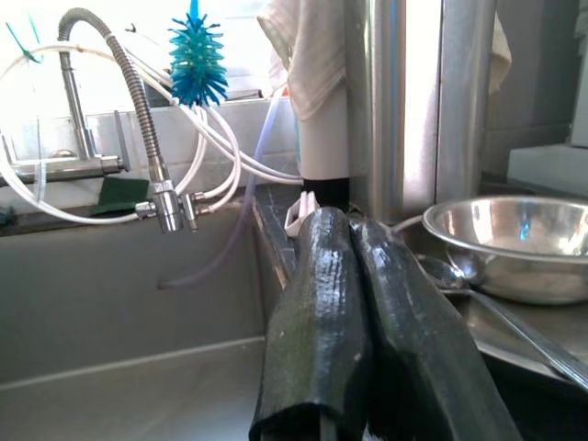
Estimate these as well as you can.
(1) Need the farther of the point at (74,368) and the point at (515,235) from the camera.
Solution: The point at (74,368) lies farther out.
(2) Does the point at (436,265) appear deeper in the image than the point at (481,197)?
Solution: no
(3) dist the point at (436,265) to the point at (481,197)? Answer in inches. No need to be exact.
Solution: They're about 4 inches apart.
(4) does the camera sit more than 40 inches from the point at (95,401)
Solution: no
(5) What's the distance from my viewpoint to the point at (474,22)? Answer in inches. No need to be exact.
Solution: Looks like 12 inches.
